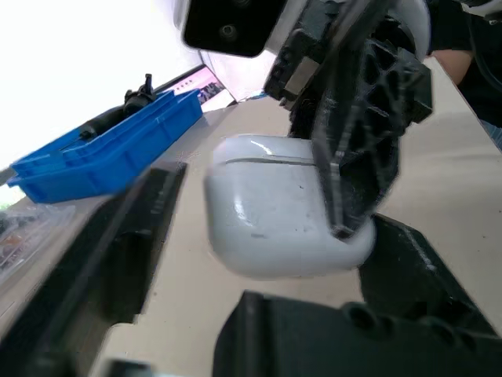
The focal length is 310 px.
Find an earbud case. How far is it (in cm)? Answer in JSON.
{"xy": [274, 204], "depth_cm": 8.0}
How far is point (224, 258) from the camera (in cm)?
7.8
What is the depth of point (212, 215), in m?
0.080
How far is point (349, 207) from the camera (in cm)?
7.8
